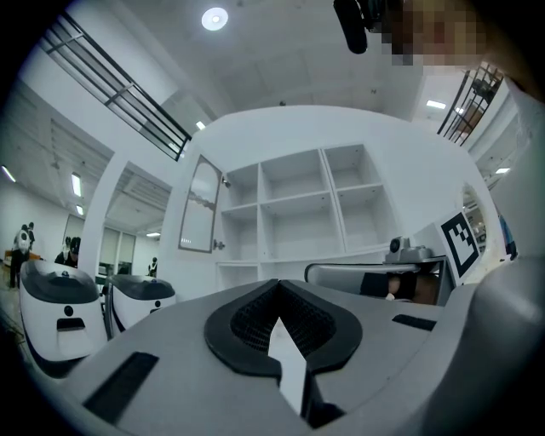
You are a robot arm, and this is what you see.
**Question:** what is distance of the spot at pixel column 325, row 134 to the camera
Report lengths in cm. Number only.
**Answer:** 106.3

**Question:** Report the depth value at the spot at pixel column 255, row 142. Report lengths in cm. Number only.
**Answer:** 131.5

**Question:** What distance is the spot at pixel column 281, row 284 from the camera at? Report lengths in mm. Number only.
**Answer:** 99

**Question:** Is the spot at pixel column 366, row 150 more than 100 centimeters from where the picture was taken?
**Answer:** No.

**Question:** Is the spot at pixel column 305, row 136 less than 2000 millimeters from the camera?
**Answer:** Yes.

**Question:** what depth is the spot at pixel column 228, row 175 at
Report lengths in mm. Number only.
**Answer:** 916

